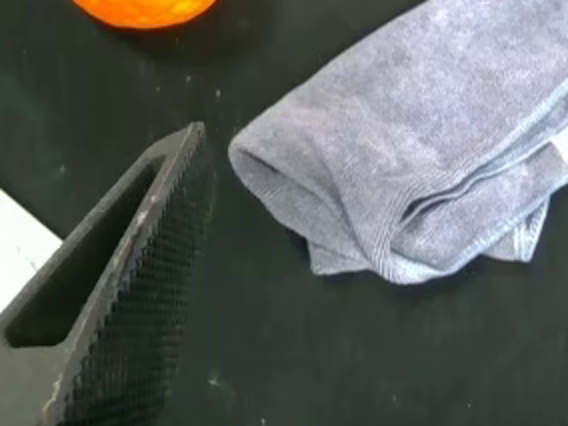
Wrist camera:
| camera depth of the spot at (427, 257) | 25.0 centimetres |
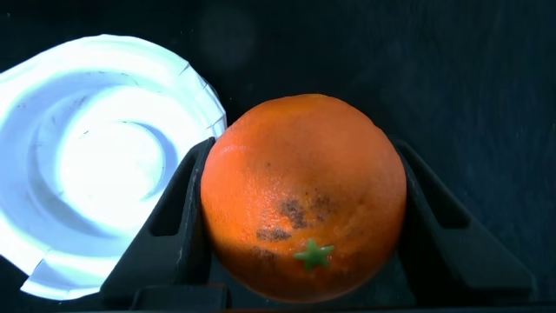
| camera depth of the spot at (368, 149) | 8.2 centimetres |
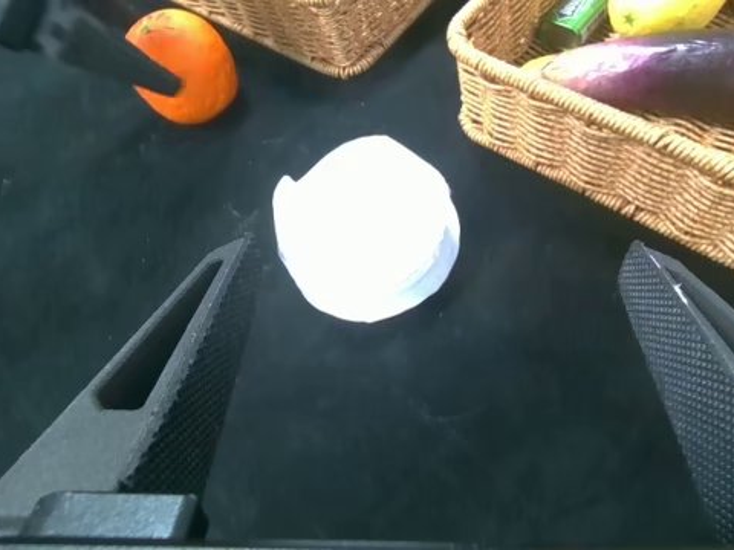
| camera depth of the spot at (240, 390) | 28.6 centimetres |
